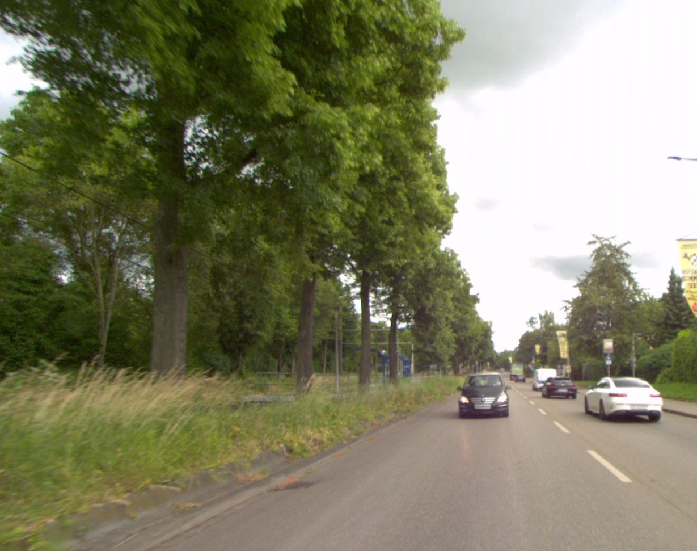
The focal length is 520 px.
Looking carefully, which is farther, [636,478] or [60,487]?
[636,478]

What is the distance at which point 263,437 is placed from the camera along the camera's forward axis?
29.2ft

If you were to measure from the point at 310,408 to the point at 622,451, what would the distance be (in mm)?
7744

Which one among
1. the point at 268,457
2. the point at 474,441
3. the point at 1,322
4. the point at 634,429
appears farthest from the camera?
the point at 1,322

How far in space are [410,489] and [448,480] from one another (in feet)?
2.46

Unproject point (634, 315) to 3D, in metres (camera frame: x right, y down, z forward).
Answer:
(24.88, 2.86, 40.81)

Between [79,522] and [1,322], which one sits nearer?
[79,522]

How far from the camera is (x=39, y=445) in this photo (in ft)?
20.2

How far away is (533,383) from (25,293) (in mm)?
35788

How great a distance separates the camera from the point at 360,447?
11.9 meters

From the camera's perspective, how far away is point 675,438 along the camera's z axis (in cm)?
1066

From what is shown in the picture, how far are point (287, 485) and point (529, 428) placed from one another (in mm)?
8552

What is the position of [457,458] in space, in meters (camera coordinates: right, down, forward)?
(2.12, 3.52, 9.58)

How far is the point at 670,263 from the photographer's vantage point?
39133 millimetres

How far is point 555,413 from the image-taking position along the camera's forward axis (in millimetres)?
17969

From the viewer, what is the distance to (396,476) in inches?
321

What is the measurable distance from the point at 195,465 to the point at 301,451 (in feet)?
8.43

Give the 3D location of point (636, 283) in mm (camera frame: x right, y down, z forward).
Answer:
(26604, 86, 43853)

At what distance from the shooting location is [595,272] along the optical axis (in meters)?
44.3

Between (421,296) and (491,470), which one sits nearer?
(491,470)

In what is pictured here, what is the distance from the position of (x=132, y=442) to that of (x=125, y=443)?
0.83 feet

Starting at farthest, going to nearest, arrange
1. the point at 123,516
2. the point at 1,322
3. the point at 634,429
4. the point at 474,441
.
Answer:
the point at 1,322 → the point at 634,429 → the point at 474,441 → the point at 123,516

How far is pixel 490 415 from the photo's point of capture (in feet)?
53.6
